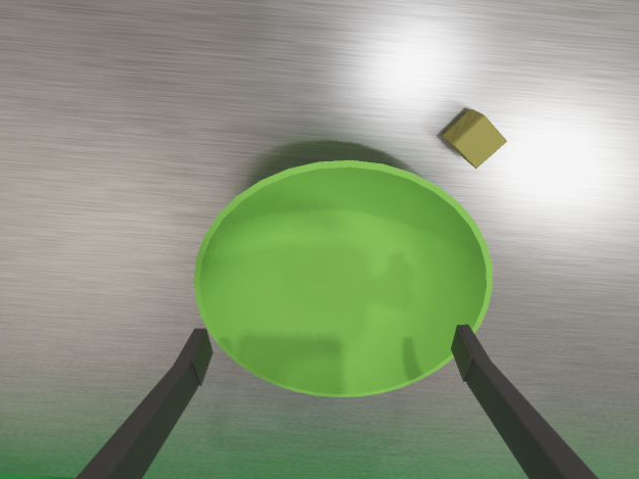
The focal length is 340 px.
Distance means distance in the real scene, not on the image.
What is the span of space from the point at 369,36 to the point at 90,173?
0.530ft

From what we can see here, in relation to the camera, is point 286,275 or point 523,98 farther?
point 286,275

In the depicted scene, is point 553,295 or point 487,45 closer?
point 487,45

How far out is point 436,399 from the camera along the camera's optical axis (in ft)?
0.901

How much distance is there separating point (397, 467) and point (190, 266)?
0.274 metres

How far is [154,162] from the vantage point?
0.184 metres

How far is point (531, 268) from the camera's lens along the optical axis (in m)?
0.208

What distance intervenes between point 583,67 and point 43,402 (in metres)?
0.433

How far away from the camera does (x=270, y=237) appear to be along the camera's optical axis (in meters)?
0.196

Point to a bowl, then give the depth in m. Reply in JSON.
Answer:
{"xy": [341, 278], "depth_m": 0.212}

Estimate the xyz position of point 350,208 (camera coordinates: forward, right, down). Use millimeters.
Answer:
(188, 17, -17)

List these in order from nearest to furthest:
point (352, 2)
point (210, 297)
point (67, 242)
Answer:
point (352, 2)
point (210, 297)
point (67, 242)

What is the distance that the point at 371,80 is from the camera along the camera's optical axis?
0.159 m

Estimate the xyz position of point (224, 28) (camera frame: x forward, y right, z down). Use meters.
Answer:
(0.151, -0.042, -0.095)

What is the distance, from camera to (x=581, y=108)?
0.161 m

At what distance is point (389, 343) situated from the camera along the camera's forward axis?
0.222 meters

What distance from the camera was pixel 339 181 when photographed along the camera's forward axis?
0.543 ft

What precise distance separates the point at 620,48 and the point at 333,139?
0.448ft

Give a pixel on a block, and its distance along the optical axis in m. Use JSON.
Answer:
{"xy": [474, 138], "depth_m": 0.153}
